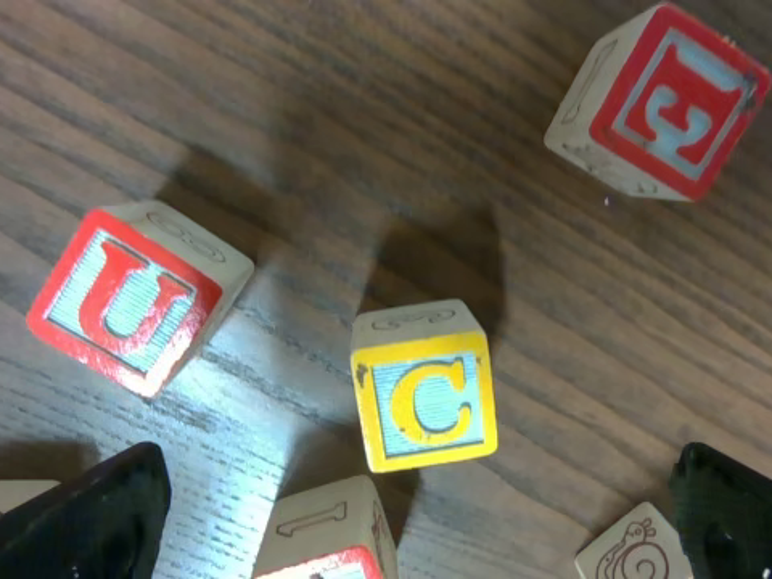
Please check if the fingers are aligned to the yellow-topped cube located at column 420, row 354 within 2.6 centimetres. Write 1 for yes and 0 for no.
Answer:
1
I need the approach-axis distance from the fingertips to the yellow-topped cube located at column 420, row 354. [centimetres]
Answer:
2 centimetres
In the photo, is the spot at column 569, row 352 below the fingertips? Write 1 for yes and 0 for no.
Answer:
0
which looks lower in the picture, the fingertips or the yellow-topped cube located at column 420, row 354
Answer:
the fingertips
